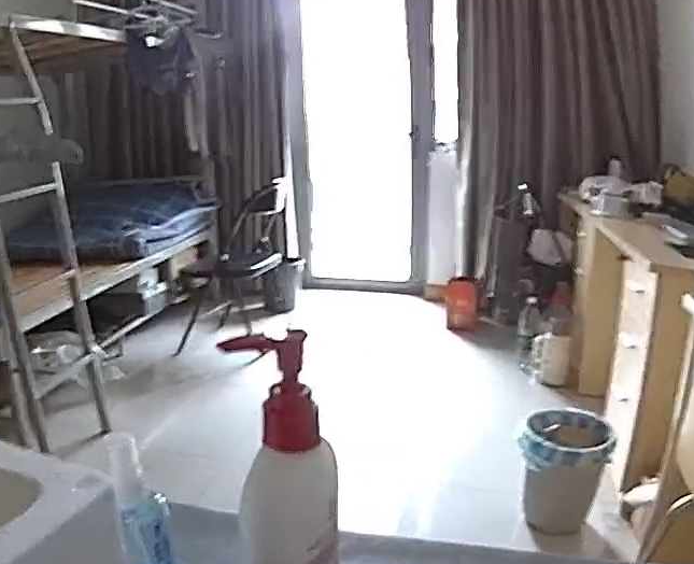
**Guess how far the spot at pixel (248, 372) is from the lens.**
Relative to the camera, the spot at pixel (248, 372) sits at a depth of 277.7 centimetres.

